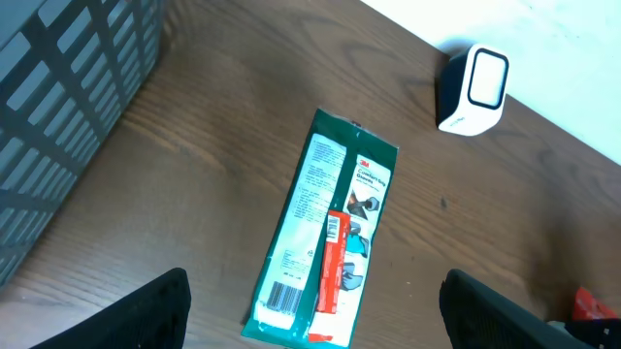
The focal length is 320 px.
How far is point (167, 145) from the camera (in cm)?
36.3
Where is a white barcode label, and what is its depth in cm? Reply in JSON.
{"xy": [285, 295], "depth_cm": 36.7}
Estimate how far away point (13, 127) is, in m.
0.173
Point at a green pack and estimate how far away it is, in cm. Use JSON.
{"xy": [347, 160], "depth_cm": 43.5}
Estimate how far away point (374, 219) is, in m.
0.432
